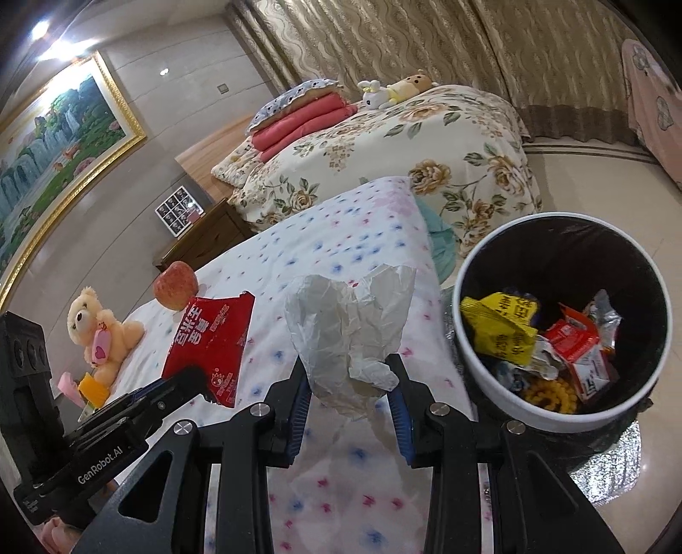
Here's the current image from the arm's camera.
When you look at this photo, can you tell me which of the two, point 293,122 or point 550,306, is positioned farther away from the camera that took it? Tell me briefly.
That's point 293,122.
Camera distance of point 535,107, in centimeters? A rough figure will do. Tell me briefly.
It's roughly 106 cm from the lens.
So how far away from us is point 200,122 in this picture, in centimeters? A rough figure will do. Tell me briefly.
It's about 144 cm away.
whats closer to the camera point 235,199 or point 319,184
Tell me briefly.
Point 319,184 is closest.
